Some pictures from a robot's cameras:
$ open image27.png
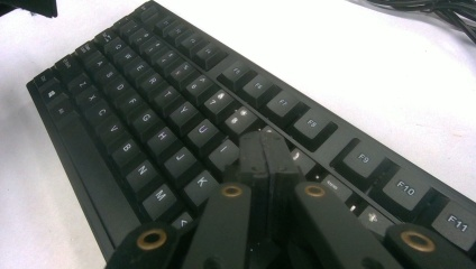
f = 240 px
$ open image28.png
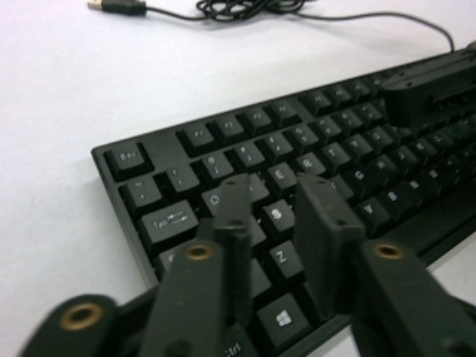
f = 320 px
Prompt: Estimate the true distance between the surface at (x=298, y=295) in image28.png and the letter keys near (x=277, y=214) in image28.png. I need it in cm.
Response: About 3.7 cm

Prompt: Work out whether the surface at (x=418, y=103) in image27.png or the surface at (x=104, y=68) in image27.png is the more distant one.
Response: The surface at (x=104, y=68) in image27.png

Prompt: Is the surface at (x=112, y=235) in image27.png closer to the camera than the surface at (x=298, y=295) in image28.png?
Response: Yep

